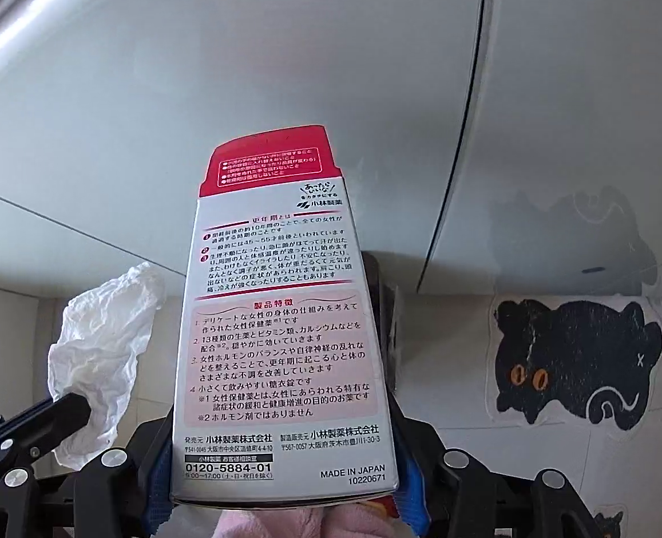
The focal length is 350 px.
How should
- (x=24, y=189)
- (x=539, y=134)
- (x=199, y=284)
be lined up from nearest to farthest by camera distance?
1. (x=199, y=284)
2. (x=539, y=134)
3. (x=24, y=189)

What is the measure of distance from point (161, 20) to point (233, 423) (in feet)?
0.471

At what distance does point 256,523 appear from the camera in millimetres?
452

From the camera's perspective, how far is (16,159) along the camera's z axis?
0.167 m

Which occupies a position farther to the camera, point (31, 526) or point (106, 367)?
point (106, 367)

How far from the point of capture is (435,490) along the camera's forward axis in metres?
0.065

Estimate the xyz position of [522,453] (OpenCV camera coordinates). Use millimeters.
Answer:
(441, 385, 616)

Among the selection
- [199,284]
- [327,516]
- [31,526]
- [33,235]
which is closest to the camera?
[31,526]

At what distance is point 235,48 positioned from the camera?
12.3cm

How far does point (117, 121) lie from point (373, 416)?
0.193 meters

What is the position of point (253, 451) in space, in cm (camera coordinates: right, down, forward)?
(-1.7, 4.3, 7.3)

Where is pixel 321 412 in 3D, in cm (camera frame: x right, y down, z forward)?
(-0.2, 3.4, 7.9)

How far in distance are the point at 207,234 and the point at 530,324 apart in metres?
0.757

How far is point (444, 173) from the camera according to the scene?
0.228 meters

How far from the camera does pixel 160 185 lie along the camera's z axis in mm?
244

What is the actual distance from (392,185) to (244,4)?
0.561 feet

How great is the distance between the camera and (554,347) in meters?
0.659

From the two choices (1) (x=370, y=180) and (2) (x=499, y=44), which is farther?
(1) (x=370, y=180)

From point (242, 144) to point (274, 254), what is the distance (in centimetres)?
6.5

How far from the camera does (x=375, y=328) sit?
0.093 m

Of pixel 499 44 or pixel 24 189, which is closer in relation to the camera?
pixel 499 44

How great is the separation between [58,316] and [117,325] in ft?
3.744

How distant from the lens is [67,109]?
13.6 cm
